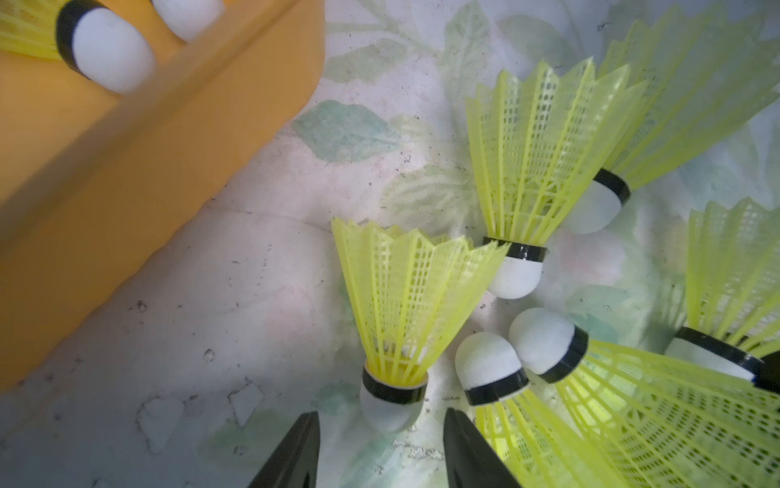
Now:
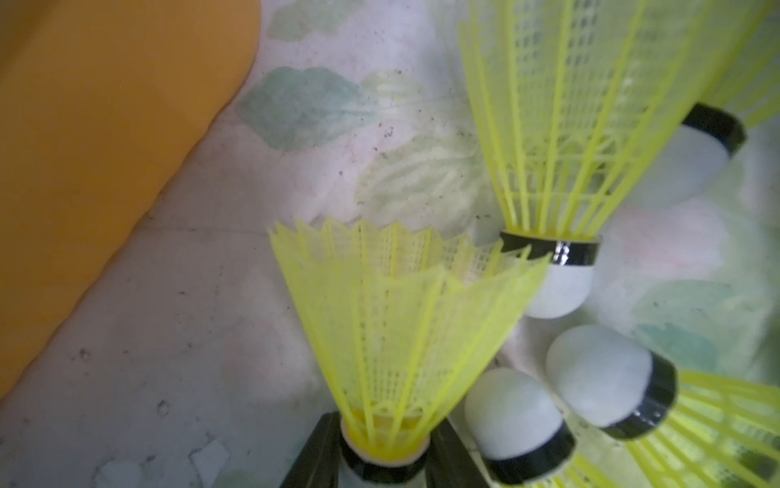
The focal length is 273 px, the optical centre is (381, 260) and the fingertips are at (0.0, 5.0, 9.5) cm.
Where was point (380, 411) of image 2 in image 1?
[387, 337]
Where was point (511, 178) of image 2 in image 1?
[493, 201]
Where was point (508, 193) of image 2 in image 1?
[491, 211]
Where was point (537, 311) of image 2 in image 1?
[505, 293]
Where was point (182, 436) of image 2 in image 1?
[223, 379]
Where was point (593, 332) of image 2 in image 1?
[540, 310]
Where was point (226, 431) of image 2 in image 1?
[261, 377]
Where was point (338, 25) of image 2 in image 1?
[375, 77]
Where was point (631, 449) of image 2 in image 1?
[559, 389]
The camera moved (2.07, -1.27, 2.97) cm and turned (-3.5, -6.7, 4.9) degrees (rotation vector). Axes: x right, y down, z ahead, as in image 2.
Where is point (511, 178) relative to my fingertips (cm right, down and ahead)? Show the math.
Same point in image 1: (493, 201)
Lens distortion: small
Without the rotation = (493, 201) rotated by (3.5, 6.7, -4.9) degrees = (528, 168)
Disparity in x = 528 - 511 = 17 px
Pixels from centre = 528 - 381 = 147 px
Depth = (focal length × move right - pixels from centre × move ahead) / disparity = (273 × 2.07 - 147 × 2.97) / 17 = (565.11 - 436.59) / 17 = 128.52 / 17 = 7.6 cm
Right of the camera ≈ 3.6 cm
Down from the camera ≈ -2.1 cm
From the fingertips = (right, down, depth) - fingertips = (3.6, -2.1, 7.6) - (0.0, 5.0, 9.5) = (3.6, -7.1, -1.9) cm
Between the fingers? no
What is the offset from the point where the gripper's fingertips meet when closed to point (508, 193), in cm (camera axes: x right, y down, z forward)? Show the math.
Same point in image 1: (491, 211)
Lens distortion: small
Without the rotation = (491, 211) rotated by (3.5, 6.7, -4.9) degrees = (526, 179)
Disparity in x = 526 - 508 = 18 px
Pixels from centre = 526 - 381 = 145 px
Depth = (focal length × move right - pixels from centre × move ahead) / disparity = (273 × 2.07 - 145 × 2.97) / 18 = (565.11 - 430.65) / 18 = 134.46 / 18 = 7.5 cm
Right of the camera = (x - centre x) × depth / focal length = (508 - 381) × 7.5 / 273 = 3.5 cm
Down from the camera = (y - centre y) × depth / focal length = (193 - 260) × 7.5 / 273 = -1.8 cm
From the fingertips = (right, down, depth) - fingertips = (3.5, -1.8, 7.5) - (0.0, 5.0, 9.5) = (3.5, -6.8, -2.0) cm
Between the fingers? no
